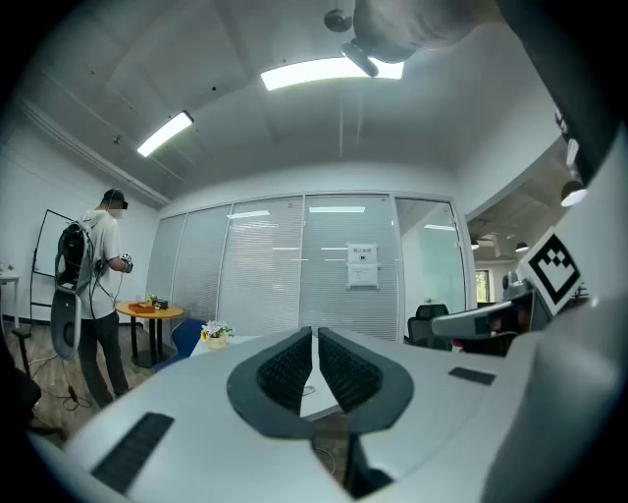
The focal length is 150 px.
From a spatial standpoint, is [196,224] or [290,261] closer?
[290,261]

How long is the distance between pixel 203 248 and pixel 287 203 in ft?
5.11

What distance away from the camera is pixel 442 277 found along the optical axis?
149.5cm

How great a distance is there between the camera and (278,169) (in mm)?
2167

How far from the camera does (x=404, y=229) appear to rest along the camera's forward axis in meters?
1.70

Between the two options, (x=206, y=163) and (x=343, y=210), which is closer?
(x=343, y=210)

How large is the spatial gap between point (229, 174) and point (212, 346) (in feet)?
9.06

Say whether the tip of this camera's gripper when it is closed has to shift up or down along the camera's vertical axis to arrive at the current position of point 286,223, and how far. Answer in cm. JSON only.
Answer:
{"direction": "up", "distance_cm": 43.4}

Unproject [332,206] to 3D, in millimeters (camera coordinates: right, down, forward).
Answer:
(235, -589, 1847)

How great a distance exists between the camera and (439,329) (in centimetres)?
13.8

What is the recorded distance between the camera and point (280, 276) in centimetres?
174.8

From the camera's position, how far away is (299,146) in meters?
2.20

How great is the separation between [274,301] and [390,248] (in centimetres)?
150.4

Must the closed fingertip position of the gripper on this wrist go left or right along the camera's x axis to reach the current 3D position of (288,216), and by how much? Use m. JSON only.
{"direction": "left", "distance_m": 0.337}

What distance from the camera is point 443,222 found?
163.5cm

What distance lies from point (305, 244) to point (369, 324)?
1.18 m

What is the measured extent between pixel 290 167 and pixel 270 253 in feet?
4.60

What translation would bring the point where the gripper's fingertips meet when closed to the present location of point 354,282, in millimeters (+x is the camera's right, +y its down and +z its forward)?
(446, 279, 1487)

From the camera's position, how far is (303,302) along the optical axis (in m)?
1.63

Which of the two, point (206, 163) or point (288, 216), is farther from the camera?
point (206, 163)

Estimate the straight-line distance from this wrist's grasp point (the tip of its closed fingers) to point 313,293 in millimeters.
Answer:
1581

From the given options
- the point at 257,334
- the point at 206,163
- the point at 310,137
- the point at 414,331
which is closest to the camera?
the point at 414,331

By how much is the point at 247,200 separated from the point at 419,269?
2.55 meters

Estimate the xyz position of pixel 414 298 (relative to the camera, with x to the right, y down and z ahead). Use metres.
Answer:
(1.178, 0.534, 1.501)

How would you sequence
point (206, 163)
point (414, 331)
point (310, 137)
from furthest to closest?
1. point (206, 163)
2. point (310, 137)
3. point (414, 331)

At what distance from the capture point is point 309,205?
189.8cm

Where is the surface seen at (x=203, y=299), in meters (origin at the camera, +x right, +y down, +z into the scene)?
(-1.660, 0.702, 1.880)
